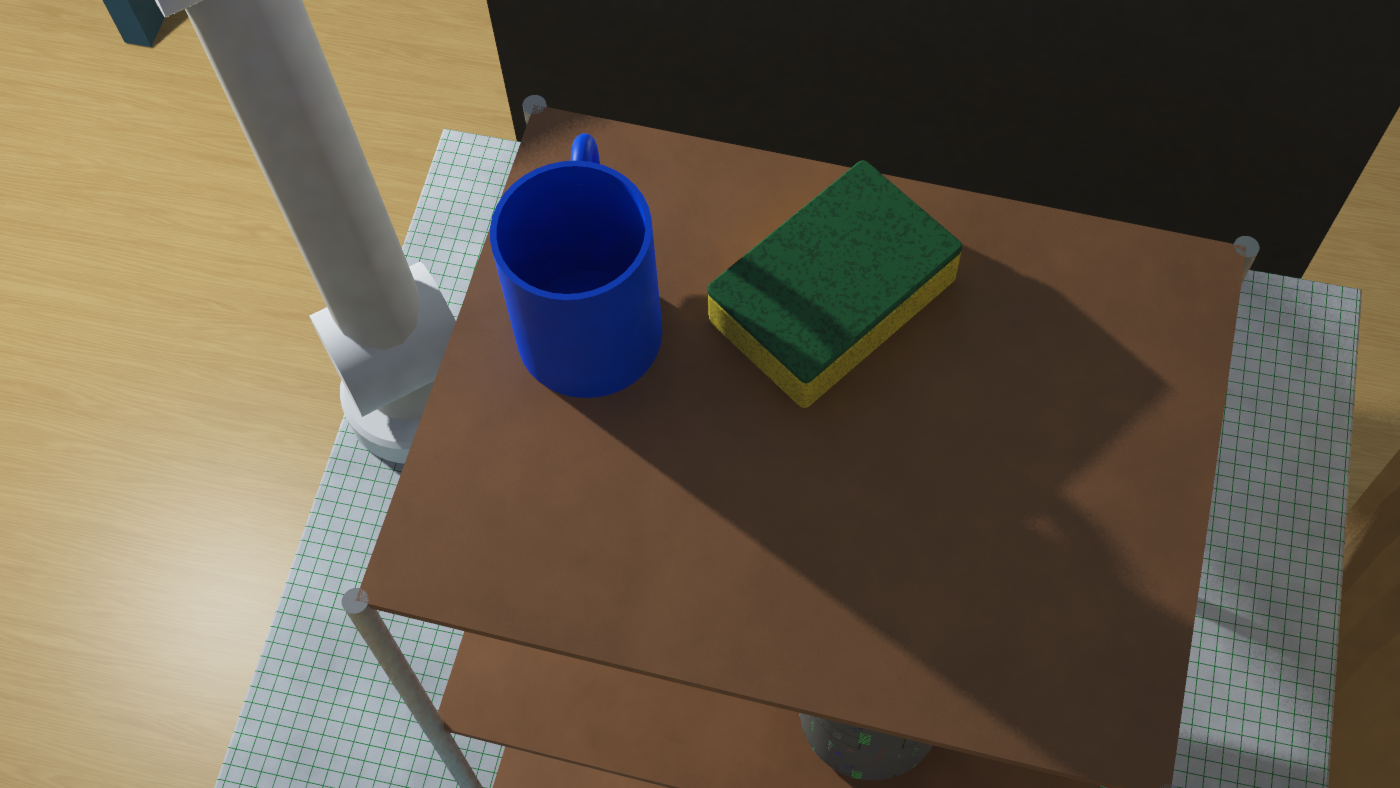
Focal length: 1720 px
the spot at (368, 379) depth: 120 centimetres
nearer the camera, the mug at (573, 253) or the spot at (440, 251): the mug at (573, 253)
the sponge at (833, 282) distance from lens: 83 centimetres
